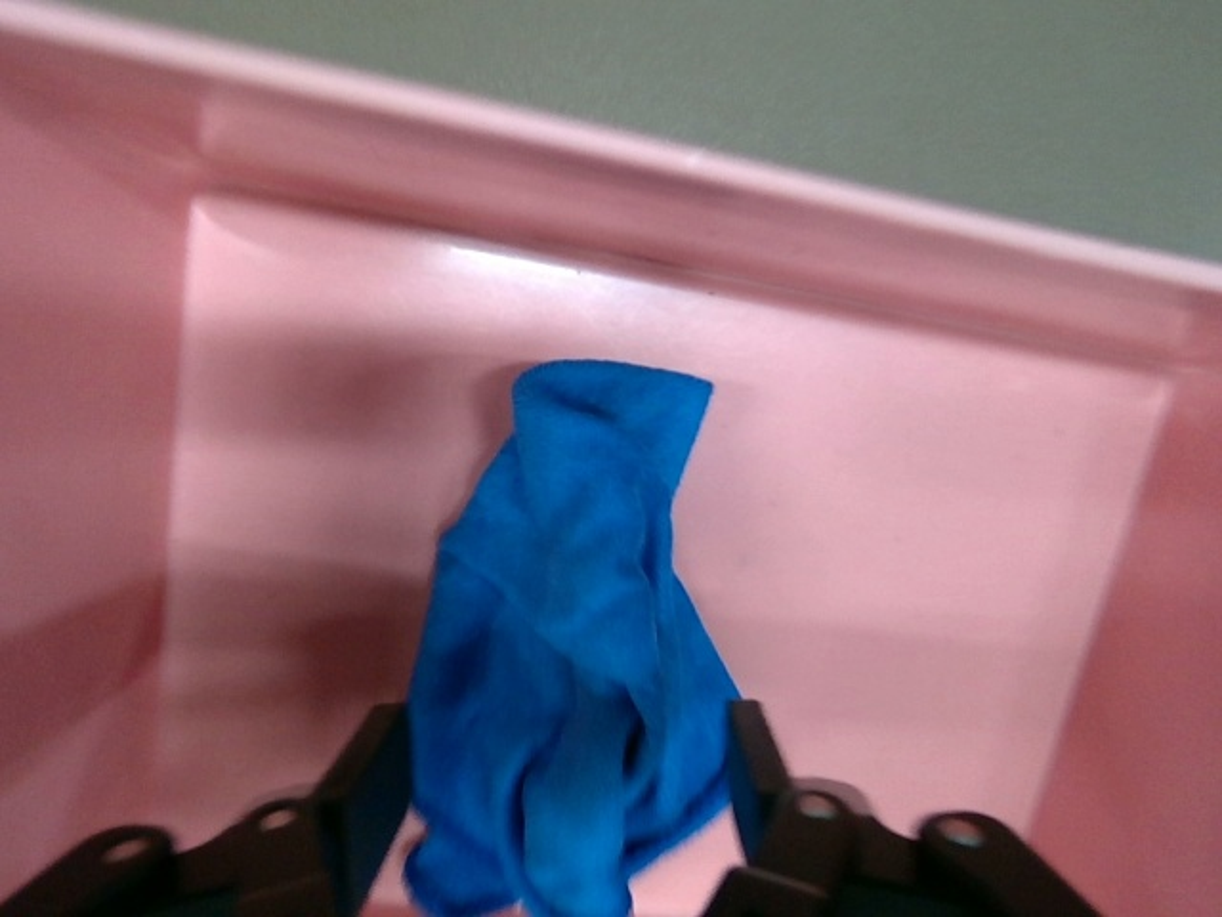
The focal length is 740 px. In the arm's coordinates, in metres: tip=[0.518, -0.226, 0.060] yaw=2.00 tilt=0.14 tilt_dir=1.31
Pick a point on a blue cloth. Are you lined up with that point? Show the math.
Blue cloth: pixel (569, 682)
Where the gripper would land: (562, 683)
Error right in the picture ≈ 0.002 m
Error up in the picture ≈ -0.001 m
Picture right, in the arm's axes = (cos(yaw), sin(yaw)) = (cos(2.00), sin(2.00)) = (-0.416, 0.909)
Picture up, in the arm's axes = (-sin(yaw), cos(yaw)) = (-0.909, -0.416)
Move = error right × picture right + error up × picture up = 0.002 × (-0.416, 0.909) + (-0.001) × (-0.909, -0.416) = (0.000, 0.002) m
New position = tip + move = (0.518, -0.226) + (0.000, 0.002) = (0.518, -0.224) m
Length of the move = √(0.000² + 0.002²) = 0.002 m
Lined up (within 0.02 m)? 0.002 < 0.02, so yes
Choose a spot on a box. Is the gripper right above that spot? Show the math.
Box: pixel (287, 276)
Where the gripper would land: (562, 683)
Error right in the picture ≈ -0.069 m
Error up in the picture ≈ 0.101 m
Picture right, in the arm's axes = (cos(yaw), sin(yaw)) = (cos(2.00), sin(2.00)) = (-0.416, 0.909)
Picture up, in the arm's axes = (-sin(yaw), cos(yaw)) = (-0.909, -0.416)
Move = error right × picture right + error up × picture up = -0.069 × (-0.416, 0.909) + 0.101 × (-0.909, -0.416) = (-0.063, -0.105) m
New position = tip + move = (0.518, -0.226) + (-0.063, -0.105) = (0.455, -0.331) m
Length of the move = √((-0.063)² + (-0.105)²) = 0.122 m
Lined up (within 0.02 m)? 0.122 ≥ 0.02, so no
